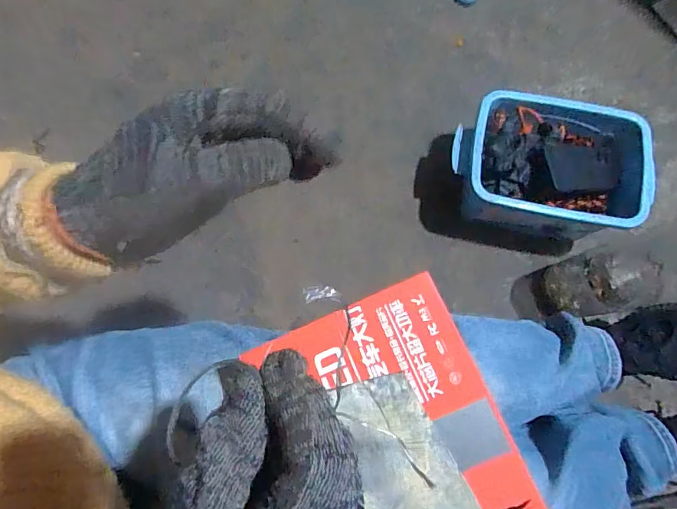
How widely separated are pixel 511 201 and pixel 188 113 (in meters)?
0.542

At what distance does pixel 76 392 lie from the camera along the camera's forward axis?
0.377 meters

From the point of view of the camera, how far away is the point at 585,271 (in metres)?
0.715

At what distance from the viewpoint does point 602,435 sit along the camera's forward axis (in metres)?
0.501

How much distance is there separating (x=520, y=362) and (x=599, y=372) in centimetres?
23.9

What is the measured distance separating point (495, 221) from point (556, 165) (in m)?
0.131

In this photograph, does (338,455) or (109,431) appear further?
(109,431)

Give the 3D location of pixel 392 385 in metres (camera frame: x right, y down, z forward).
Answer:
(0.036, 0.088, 0.294)

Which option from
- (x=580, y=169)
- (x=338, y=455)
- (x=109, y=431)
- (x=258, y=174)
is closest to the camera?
(x=338, y=455)

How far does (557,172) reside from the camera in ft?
2.230

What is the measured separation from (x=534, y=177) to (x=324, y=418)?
25.07 inches

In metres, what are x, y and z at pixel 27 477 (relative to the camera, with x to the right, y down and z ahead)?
(-0.197, 0.142, 0.280)

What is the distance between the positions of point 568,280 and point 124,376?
65.0 centimetres

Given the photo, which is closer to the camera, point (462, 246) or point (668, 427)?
point (668, 427)

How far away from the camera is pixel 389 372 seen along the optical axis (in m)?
0.297

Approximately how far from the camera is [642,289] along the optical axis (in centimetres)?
71.4

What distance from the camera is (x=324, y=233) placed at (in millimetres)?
832

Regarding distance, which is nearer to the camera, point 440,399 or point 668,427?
point 440,399

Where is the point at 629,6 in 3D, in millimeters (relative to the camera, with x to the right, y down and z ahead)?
(583, -495, 879)

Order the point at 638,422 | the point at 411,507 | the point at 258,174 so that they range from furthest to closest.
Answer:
the point at 638,422
the point at 411,507
the point at 258,174

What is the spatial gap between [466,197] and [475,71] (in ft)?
0.959

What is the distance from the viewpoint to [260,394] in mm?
171

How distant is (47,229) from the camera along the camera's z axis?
8.97 inches
